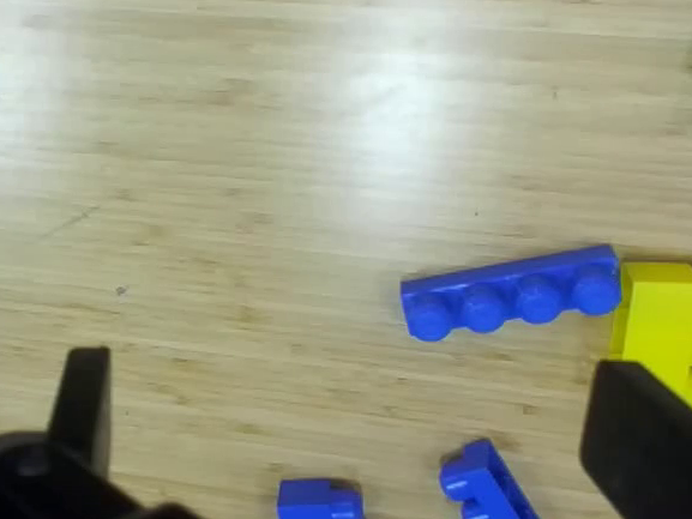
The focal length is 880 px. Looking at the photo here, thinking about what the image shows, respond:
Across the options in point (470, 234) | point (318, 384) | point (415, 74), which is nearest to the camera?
point (415, 74)

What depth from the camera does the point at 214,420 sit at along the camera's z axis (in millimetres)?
658

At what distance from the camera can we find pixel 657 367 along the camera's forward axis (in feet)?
1.886

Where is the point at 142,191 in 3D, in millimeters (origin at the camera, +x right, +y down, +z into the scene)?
(-139, -47, 587)

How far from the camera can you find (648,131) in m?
0.549

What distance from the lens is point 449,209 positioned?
0.576m

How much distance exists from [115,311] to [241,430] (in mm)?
133

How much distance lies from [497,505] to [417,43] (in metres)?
0.317

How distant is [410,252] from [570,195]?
0.333ft

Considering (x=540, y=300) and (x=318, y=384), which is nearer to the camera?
(x=540, y=300)

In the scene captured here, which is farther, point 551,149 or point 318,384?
point 318,384

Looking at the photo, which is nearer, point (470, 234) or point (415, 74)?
point (415, 74)

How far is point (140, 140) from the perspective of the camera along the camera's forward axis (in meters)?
0.572

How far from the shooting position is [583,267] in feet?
1.834

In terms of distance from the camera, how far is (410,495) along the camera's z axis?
66.9 cm

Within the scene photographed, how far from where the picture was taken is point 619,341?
1.896ft

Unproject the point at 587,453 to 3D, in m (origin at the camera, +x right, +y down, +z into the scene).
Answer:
(0.043, 0.035, 0.168)

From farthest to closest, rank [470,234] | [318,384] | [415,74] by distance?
[318,384] → [470,234] → [415,74]

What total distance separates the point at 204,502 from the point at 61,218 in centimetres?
25.7

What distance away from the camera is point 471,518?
64.0 centimetres

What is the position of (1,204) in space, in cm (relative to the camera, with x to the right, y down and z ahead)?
(-24.4, -4.0, 59.9)

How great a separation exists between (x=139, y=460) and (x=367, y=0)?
1.276 feet

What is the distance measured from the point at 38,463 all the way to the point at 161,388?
1.829 feet
